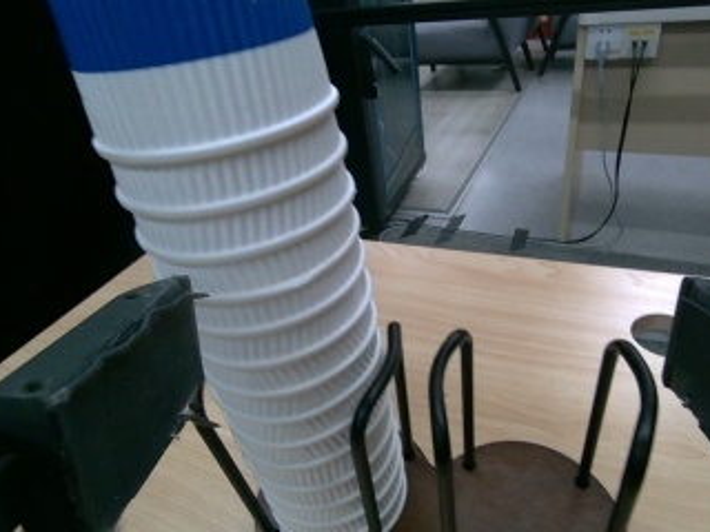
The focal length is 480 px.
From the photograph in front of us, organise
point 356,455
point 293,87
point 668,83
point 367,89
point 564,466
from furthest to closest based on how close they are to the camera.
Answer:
point 367,89 → point 668,83 → point 564,466 → point 356,455 → point 293,87

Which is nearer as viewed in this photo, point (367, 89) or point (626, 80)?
point (626, 80)

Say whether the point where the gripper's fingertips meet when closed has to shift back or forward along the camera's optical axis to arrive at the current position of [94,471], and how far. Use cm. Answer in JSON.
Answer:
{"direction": "back", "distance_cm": 4.8}

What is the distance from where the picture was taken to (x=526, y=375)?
34.7cm

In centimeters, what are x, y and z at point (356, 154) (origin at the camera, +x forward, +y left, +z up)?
(155.7, -0.6, 36.1)

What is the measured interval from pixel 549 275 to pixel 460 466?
0.220 meters

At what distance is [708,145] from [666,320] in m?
1.179

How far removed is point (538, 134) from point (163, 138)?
2.544 m

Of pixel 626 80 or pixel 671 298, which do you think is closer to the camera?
pixel 671 298

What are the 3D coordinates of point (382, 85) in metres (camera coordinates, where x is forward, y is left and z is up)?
(1.600, -0.094, 0.602)

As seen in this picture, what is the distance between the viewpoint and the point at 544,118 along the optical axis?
8.359ft

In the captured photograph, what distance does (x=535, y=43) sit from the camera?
3.517m

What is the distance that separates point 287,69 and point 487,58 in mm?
3208

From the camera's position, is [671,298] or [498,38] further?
[498,38]

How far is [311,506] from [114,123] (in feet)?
0.596

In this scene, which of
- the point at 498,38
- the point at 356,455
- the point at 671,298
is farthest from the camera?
the point at 498,38

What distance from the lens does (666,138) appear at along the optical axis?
1267 mm

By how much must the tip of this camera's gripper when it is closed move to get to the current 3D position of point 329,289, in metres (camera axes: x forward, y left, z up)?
(0.059, 0.026, -0.002)

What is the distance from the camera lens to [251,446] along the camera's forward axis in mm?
209

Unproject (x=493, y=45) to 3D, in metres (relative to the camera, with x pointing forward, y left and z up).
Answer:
(2.902, -0.855, 1.361)

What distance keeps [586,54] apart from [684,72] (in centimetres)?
24.6

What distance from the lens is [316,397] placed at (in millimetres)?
189

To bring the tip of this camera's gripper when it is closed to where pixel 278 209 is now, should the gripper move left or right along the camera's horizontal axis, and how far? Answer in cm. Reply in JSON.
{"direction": "left", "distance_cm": 4.0}

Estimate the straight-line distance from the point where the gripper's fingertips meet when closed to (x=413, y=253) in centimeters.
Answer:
39.4

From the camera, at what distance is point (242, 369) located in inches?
6.95

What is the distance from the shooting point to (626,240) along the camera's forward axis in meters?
1.537

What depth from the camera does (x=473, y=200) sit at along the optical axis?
1920 millimetres
